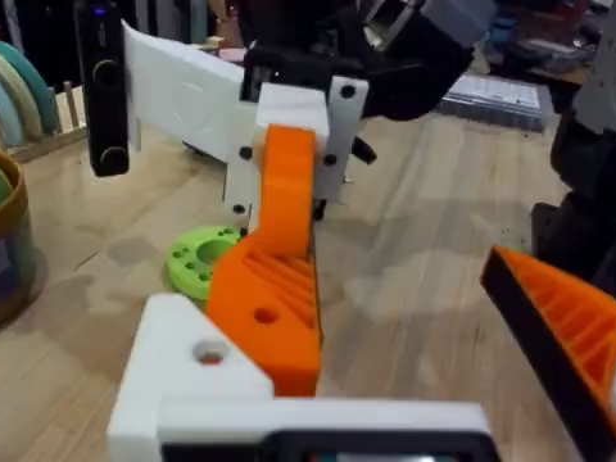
Query: please estimate depth for the wedge located at [277, 277]
Answer in centimetres. Digits only.
Result: 17.2
Query: how far away is the point at [125, 155] from the camera in this shot
Answer in centimetres. Digits only.
Result: 33.5
Query: Straight-line distance, the point at [549, 109] to the wedge located at [277, 277], in centimetres? Digits only.
Result: 80.6
Query: Estimate how far from the lens the lime-green disc located at [200, 257] is. Answer in centimetres. Digits only.
Result: 41.8
